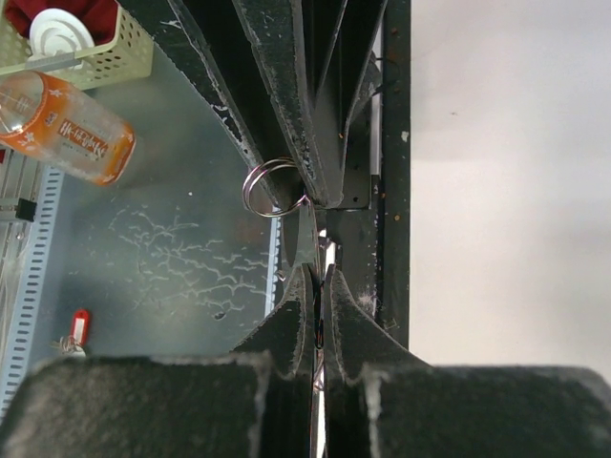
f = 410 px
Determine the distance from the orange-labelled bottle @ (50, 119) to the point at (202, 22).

0.449 meters.

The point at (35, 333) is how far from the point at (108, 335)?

0.119 meters.

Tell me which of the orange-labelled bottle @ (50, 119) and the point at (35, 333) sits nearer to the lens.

The orange-labelled bottle @ (50, 119).

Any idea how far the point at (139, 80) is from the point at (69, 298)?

0.326 meters.

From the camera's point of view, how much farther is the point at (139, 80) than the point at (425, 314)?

0.181 meters.

